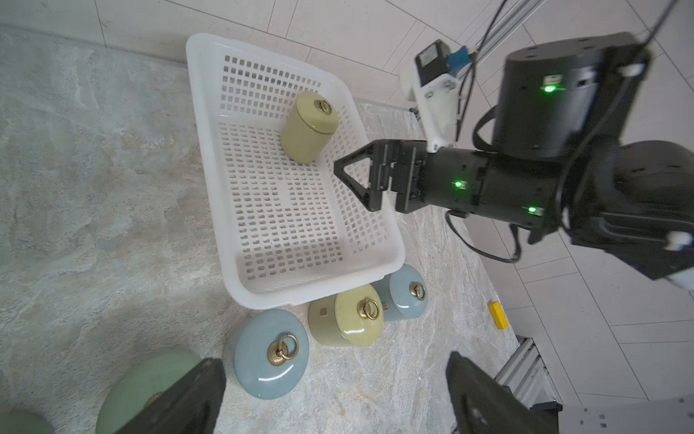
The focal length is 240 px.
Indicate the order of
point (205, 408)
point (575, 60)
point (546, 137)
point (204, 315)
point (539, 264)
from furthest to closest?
point (539, 264) → point (204, 315) → point (546, 137) → point (575, 60) → point (205, 408)

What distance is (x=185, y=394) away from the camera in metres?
0.074

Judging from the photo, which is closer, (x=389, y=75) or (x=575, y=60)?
(x=575, y=60)

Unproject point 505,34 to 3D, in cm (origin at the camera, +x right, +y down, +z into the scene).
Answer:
(42.9, -45.8, 62.0)

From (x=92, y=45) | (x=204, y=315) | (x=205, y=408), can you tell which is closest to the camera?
(x=205, y=408)

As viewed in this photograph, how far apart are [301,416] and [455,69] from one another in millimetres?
415

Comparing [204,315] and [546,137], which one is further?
[204,315]

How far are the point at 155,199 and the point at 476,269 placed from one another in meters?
0.717

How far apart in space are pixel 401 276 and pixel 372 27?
482mm

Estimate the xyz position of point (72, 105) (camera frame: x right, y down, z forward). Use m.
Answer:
(-0.330, -0.141, 0.302)

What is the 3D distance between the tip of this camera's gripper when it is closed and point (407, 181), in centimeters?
19.3

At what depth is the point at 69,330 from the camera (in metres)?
0.237

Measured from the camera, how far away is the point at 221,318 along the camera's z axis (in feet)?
1.007

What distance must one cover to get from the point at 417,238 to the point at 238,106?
1.462ft

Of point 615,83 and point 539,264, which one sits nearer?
point 615,83

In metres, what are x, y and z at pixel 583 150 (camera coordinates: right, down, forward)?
(0.177, -0.051, 0.174)

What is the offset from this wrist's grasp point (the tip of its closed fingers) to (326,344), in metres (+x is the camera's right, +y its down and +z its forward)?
(-0.017, 0.113, 0.262)

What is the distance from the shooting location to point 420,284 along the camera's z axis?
38.0cm

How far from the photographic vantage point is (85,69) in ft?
1.062

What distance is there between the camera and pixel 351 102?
1.443 ft

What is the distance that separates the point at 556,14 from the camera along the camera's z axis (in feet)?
1.797

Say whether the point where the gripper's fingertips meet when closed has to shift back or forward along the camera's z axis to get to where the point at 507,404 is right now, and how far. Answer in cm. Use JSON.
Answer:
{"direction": "back", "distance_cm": 2.8}

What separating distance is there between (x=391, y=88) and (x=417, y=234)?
0.400 metres

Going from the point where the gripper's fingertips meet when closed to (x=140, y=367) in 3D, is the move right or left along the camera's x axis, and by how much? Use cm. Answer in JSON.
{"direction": "left", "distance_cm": 15.6}

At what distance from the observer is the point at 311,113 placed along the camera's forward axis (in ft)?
1.274

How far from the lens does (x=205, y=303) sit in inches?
11.94

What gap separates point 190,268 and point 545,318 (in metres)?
0.810
